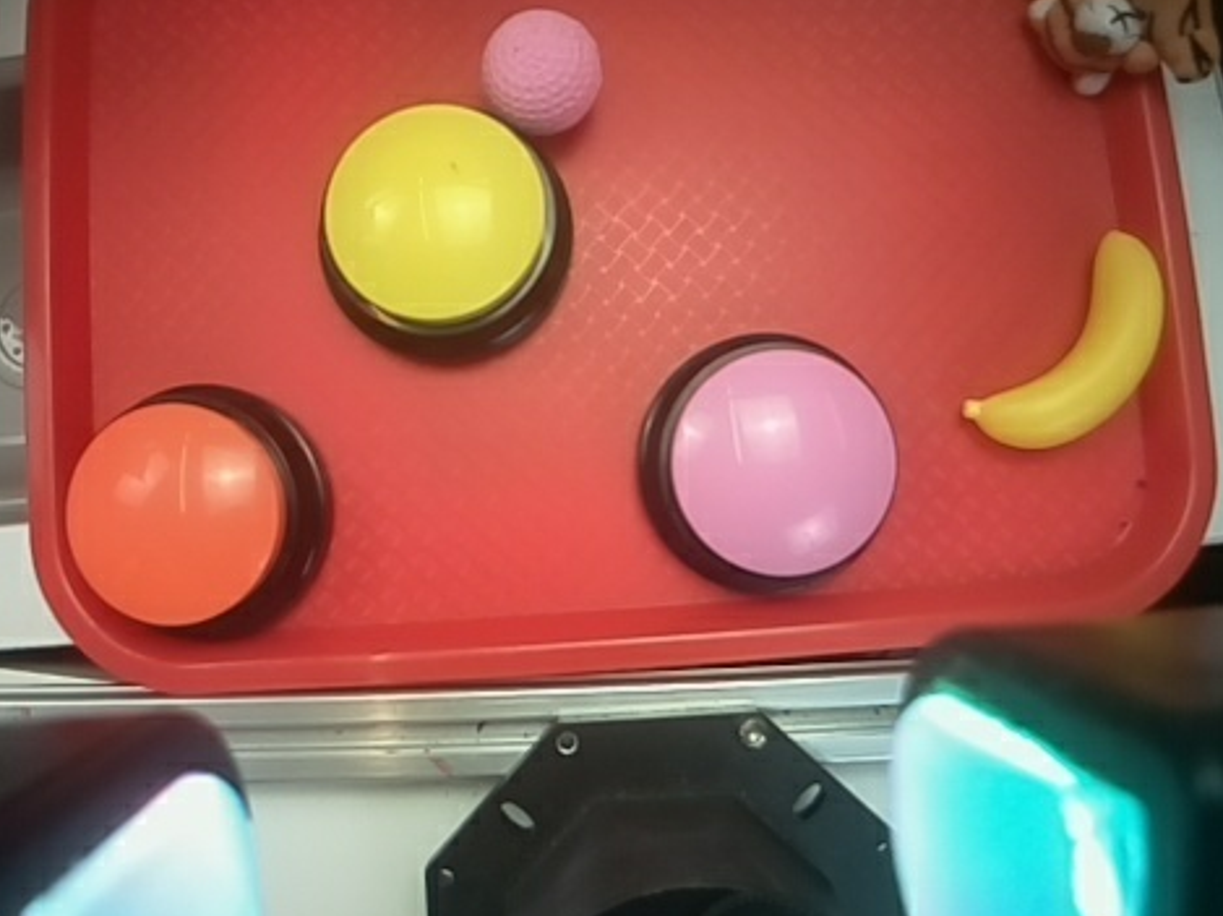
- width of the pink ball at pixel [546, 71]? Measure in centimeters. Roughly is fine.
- Close to 4 centimeters.
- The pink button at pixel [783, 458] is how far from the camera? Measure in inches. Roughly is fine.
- It's roughly 11 inches from the lens.
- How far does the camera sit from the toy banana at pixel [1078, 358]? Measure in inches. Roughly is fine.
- Somewhere near 11 inches.
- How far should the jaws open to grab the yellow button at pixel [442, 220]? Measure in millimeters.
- About 73 millimeters across.
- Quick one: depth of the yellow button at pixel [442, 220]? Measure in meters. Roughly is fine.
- It's about 0.27 meters away.
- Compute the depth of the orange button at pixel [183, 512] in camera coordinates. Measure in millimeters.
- I'd estimate 275 millimeters.
